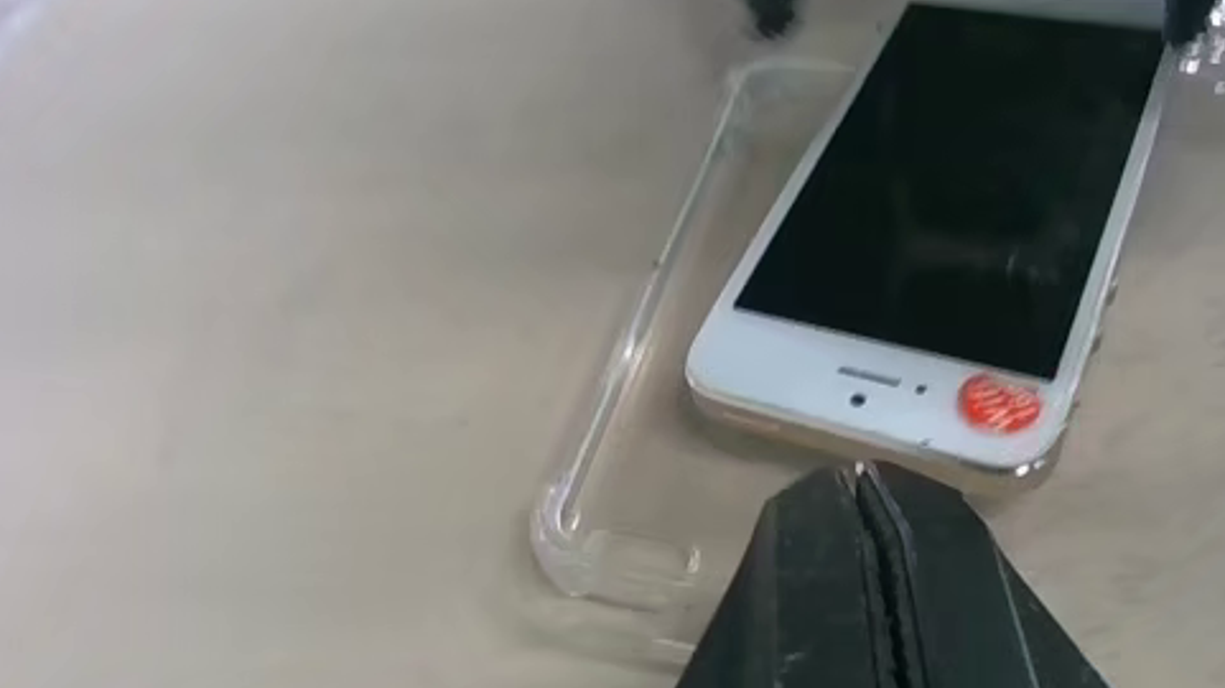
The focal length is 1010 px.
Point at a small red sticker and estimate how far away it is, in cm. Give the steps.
Position in the image: (999, 408)
Edge pixels: (961, 397), (1038, 416)
Span in the image = √((1038 - 961)² + (416 - 397)²) = 79 px
True span ≈ 1.1 cm
Depth = focal length × true span / span in the image = 1010 × 1.1 / 79 = 14.1 cm
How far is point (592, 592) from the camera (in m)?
0.14
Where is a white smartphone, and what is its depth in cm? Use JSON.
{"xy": [910, 309], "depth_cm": 15.0}
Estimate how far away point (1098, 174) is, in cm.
16.4
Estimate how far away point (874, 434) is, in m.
0.14
